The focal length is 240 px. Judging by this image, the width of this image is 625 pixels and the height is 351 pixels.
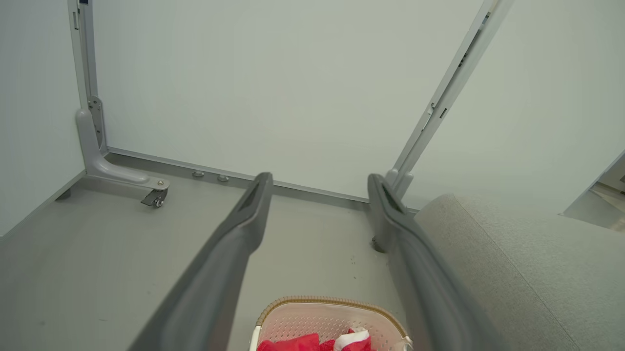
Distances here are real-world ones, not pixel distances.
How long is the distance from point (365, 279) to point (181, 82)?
0.786 meters

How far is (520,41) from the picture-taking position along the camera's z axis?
686 mm

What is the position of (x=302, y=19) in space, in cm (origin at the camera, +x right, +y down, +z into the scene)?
(-2.8, -38.4, 60.7)

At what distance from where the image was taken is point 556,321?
1.189ft

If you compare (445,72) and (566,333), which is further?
(445,72)

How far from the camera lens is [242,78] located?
669mm

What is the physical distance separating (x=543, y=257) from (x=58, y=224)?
1110mm

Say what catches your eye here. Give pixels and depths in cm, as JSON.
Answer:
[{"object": "basket", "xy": [293, 317], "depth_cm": 47.0}]

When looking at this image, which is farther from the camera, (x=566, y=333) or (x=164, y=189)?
(x=164, y=189)

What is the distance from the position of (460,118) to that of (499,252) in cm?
49.0

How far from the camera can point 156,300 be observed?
1.655ft

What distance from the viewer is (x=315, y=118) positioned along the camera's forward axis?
0.755m

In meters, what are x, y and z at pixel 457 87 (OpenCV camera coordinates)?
(0.459, -0.256, 0.751)

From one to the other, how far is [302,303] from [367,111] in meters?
0.573

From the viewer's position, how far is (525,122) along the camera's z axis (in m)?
0.839

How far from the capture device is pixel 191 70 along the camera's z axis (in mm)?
642

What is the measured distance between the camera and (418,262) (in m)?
0.067

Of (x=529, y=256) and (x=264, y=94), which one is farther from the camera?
(x=264, y=94)
